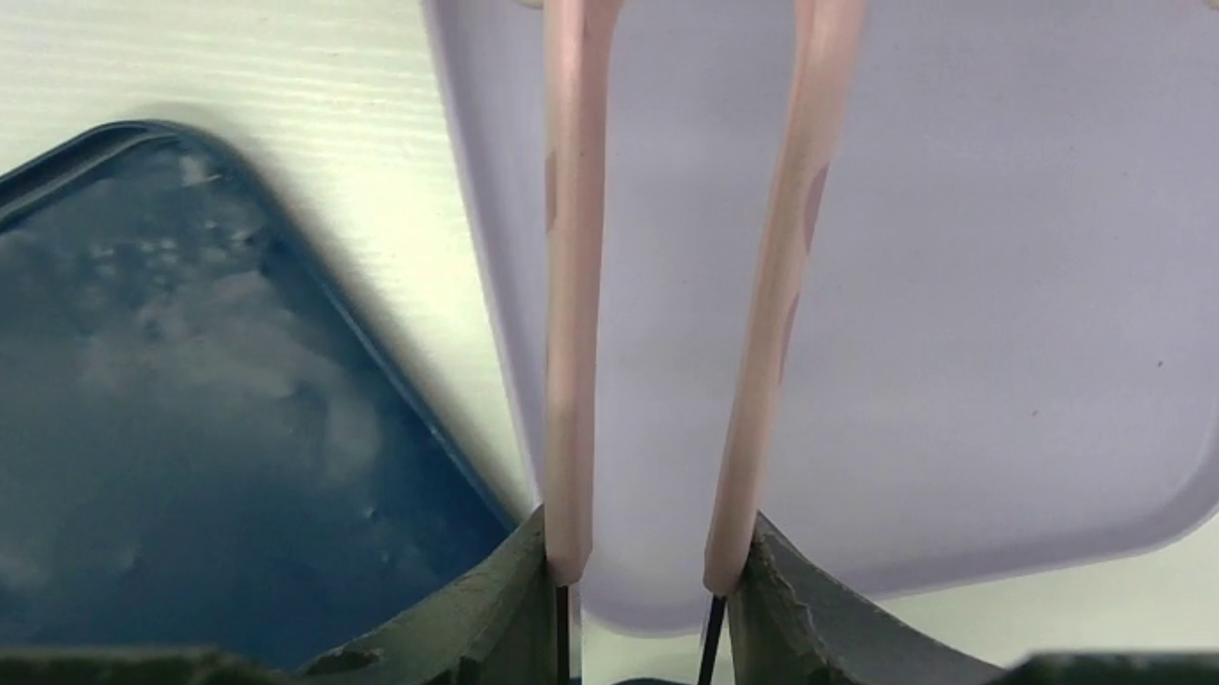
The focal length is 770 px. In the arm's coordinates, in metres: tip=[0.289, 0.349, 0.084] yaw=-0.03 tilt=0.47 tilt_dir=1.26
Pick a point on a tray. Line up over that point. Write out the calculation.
Tray: at (1088, 149)
Going straight down, the gripper lands at: (612, 379)
Error right in the image ≈ 0.126 m
Error up in the image ≈ 0.060 m
Image right, in the arm's axes = (cos(yaw), sin(yaw)) = (cos(-0.03), sin(-0.03)) = (1.000, -0.030)
Image up, in the arm's axes = (-sin(yaw), cos(yaw)) = (0.030, 1.000)
Move = error right · image right + error up · image up = 0.126 · (1.000, -0.030) + 0.060 · (0.030, 1.000) = (0.128, 0.056) m
Goal = tip + move = (0.289, 0.349) + (0.128, 0.056) = (0.417, 0.405) m
Length of the move = √(0.128² + 0.056²) = 0.140 m
Lined up to begin with (within 0.02 m)? 0.140 ≥ 0.02, so no
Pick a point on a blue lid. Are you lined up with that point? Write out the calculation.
Blue lid: at (190, 480)
Going straight down, the gripper lands at: (612, 379)
Error right in the image ≈ -0.119 m
Error up in the image ≈ -0.025 m
Image right, in the arm's axes = (cos(yaw), sin(yaw)) = (cos(-0.03), sin(-0.03)) = (1.000, -0.030)
Image up, in the arm's axes = (-sin(yaw), cos(yaw)) = (0.030, 1.000)
Move = error right · image right + error up · image up = -0.119 · (1.000, -0.030) + (-0.025) · (0.030, 1.000) = (-0.120, -0.021) m
Goal = tip + move = (0.289, 0.349) + (-0.120, -0.021) = (0.169, 0.328) m
Length of the move = √((-0.120)² + (-0.021)²) = 0.122 m
Lined up (within 0.02 m)? 0.122 ≥ 0.02, so no
